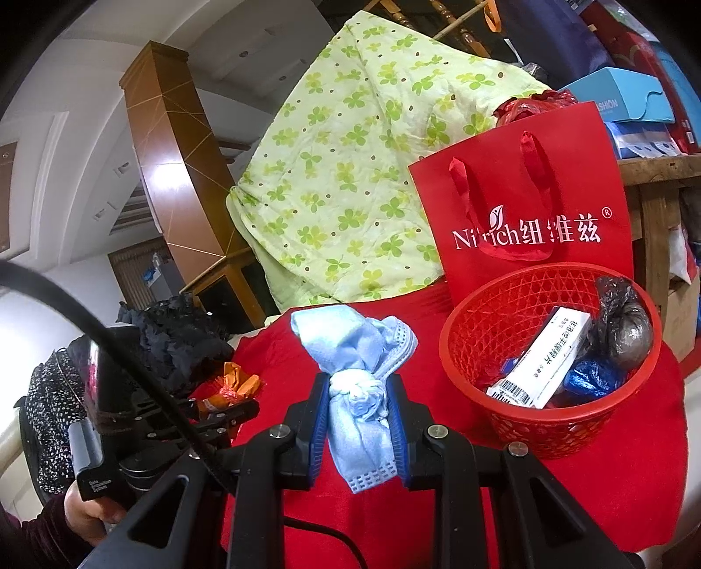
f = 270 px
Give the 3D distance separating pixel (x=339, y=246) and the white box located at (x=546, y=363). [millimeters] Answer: around 1056 millimeters
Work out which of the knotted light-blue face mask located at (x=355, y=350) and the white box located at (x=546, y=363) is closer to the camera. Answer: the knotted light-blue face mask
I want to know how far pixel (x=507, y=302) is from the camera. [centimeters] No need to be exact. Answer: around 32 centimeters
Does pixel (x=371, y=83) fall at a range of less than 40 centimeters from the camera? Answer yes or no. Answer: no
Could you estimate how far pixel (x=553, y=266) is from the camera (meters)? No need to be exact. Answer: around 0.27 meters
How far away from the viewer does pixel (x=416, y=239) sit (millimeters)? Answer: around 1029 millimeters
